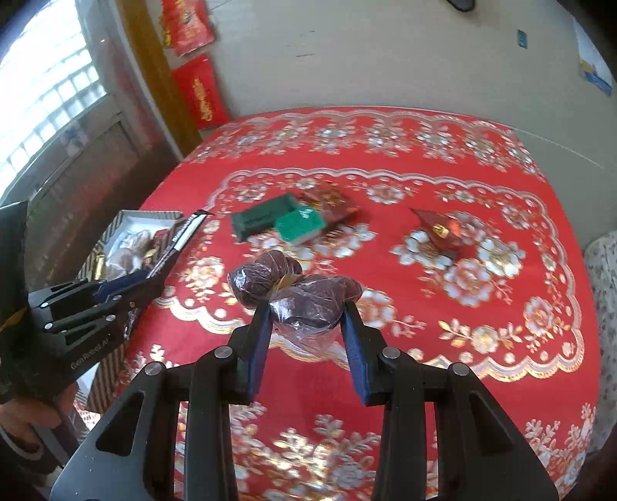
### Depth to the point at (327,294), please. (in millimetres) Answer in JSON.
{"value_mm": 117}

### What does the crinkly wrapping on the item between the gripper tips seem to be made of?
Thin, clear plastic

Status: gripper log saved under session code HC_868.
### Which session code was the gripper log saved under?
HC_868

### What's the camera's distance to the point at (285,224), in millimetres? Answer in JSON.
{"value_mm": 281}

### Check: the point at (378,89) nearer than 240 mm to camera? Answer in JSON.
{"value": false}

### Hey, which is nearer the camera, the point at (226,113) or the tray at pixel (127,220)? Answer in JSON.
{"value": "tray at pixel (127,220)"}

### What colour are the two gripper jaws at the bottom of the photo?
The gripper jaws are black.

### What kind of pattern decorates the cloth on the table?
It has a pattern of flowers and leaves with scalloped, lace-like borders.

